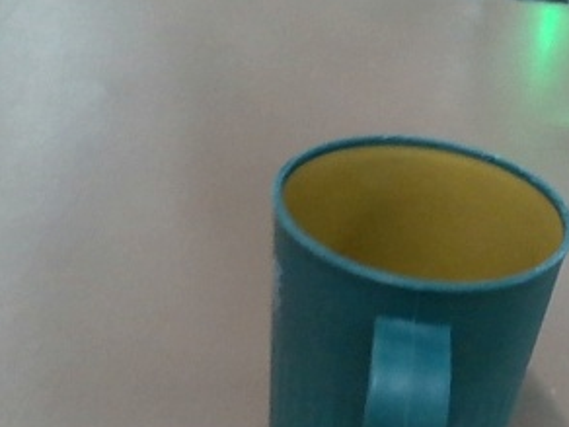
The spot at (211, 232) sits 35.5 cm from the camera.
In this image, the depth of the spot at (550, 359) is roughly 28.5 cm.
The camera sees the spot at (273, 22) at a depth of 64.6 cm.
The picture puts the spot at (182, 170) at a depth of 40.5 cm.
From where the picture was taken, the spot at (548, 361) is about 28.4 cm away.
The spot at (513, 310) has a depth from the camera of 17.4 cm.
The spot at (281, 57) appears at a camera distance of 57.0 cm.
